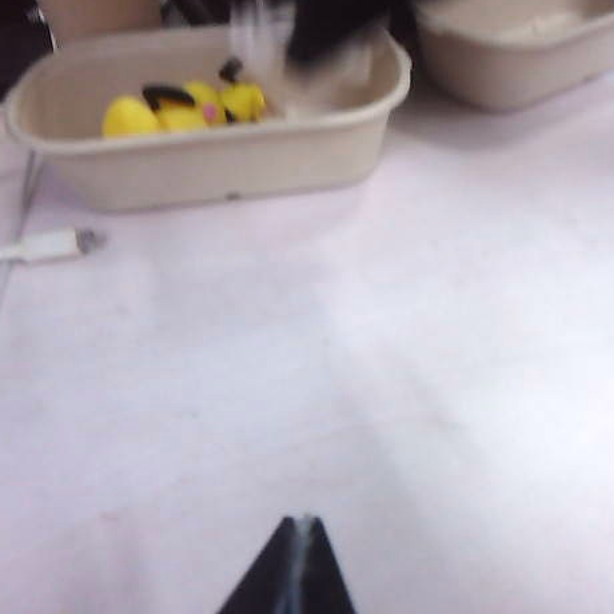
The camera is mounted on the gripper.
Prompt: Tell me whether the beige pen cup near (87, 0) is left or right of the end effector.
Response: left

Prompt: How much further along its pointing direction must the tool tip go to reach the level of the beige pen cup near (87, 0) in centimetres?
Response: 28.5

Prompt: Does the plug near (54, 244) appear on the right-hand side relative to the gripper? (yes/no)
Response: No.

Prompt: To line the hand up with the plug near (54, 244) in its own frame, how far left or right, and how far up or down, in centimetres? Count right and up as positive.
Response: -13.1, -3.3

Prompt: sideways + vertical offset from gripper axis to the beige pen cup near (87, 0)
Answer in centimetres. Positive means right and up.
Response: -13.7, 6.0

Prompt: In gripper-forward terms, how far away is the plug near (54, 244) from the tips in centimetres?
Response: 18.3

